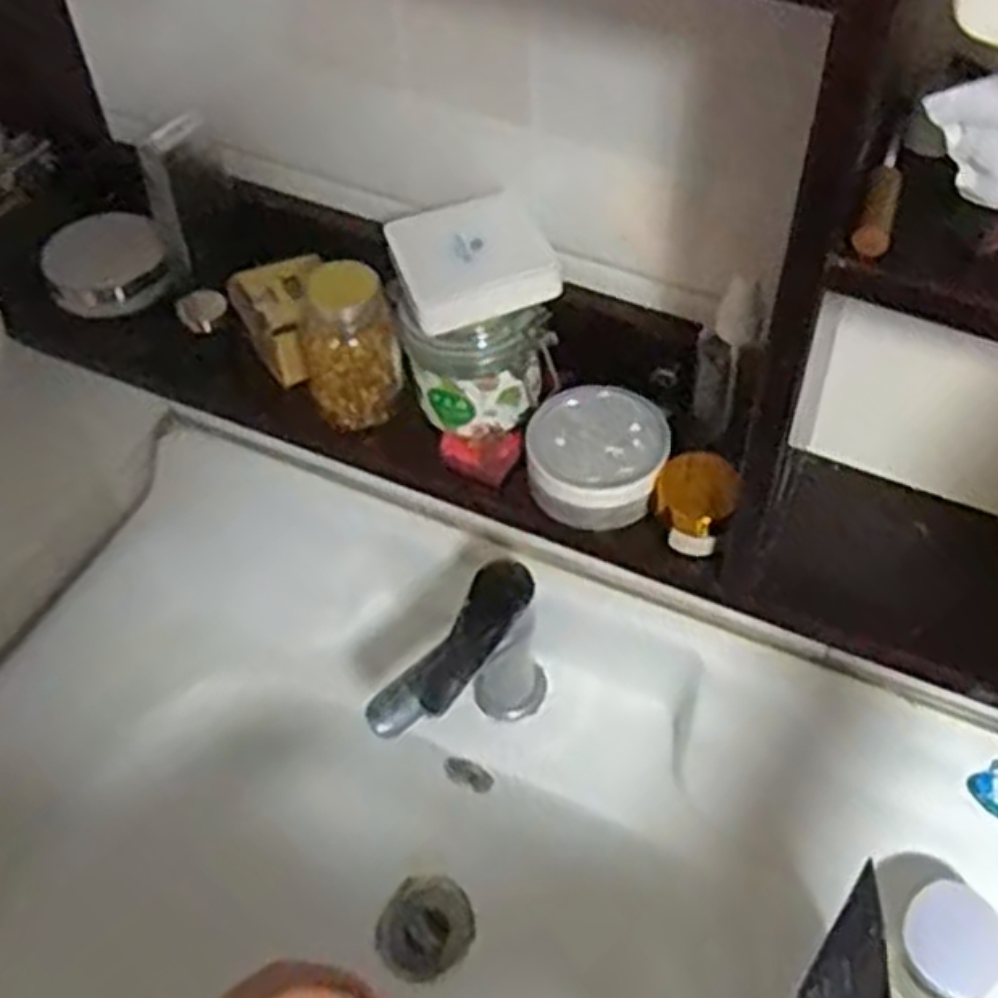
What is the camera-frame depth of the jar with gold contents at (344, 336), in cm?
59.5
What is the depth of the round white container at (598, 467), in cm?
59.0
